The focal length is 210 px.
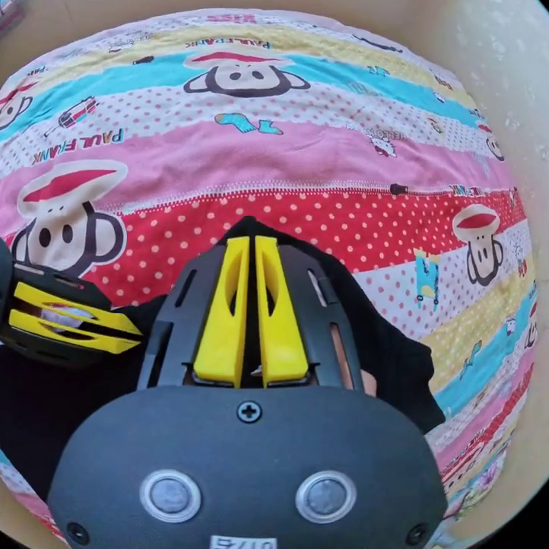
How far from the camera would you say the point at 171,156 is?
0.629 ft

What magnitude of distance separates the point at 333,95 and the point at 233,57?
181 mm

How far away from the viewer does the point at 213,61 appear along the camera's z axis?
218mm

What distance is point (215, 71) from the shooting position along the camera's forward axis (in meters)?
0.22

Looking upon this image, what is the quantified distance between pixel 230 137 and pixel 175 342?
0.760ft

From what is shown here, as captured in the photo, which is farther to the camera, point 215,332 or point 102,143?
point 102,143

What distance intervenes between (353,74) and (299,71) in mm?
130

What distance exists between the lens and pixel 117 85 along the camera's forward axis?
18.0cm

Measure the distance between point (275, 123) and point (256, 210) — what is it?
0.13 metres

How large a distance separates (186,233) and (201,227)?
0.049 feet

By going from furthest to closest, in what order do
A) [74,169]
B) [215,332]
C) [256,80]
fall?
[256,80] > [74,169] > [215,332]

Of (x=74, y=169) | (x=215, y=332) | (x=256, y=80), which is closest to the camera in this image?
(x=215, y=332)

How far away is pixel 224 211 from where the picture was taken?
0.20 metres

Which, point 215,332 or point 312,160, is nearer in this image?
point 215,332

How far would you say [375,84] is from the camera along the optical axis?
293mm

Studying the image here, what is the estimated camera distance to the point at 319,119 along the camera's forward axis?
24.3 cm

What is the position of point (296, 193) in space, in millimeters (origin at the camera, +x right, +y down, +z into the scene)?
(25, -87, 220)

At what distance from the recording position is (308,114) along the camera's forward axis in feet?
0.79

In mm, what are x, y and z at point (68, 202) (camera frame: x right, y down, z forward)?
(-233, -75, 157)

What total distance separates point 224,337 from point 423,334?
28.2 cm

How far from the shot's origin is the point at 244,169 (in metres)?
0.21

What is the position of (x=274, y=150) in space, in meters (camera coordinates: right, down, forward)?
(0.004, -0.143, 0.218)
